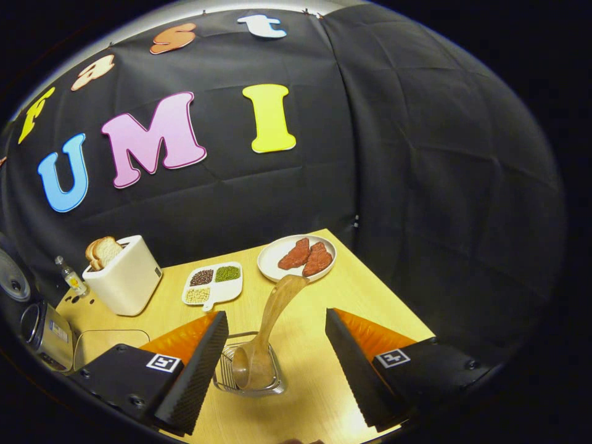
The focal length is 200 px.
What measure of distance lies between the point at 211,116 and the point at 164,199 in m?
0.36

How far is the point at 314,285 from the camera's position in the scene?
0.41 meters

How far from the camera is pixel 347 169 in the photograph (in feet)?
2.79

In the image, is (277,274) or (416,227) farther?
(416,227)

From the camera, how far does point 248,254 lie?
57.4 centimetres

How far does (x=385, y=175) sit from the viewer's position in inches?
30.14

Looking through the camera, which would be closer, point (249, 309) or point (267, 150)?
point (249, 309)

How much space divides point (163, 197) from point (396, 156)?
2.933ft

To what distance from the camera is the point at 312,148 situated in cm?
74.1

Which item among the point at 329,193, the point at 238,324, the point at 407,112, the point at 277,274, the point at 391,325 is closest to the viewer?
the point at 391,325

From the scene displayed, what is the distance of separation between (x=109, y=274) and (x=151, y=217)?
1.106ft

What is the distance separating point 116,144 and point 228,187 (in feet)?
1.55

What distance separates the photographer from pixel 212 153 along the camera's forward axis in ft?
1.91

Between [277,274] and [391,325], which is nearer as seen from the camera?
[391,325]

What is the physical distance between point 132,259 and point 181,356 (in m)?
0.47

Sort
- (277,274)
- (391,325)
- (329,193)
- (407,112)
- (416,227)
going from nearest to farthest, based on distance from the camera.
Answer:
(391,325) → (277,274) → (407,112) → (416,227) → (329,193)

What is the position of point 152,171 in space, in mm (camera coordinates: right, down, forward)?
(-470, -199, 507)

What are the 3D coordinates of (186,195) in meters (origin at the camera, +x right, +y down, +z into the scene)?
(-0.367, -0.104, 0.590)

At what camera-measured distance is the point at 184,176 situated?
0.57 meters

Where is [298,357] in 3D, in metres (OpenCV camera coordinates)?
(0.012, 0.235, 0.235)

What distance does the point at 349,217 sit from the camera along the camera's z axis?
94.0 centimetres

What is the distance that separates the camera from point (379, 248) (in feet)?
2.96

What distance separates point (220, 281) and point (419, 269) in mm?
790
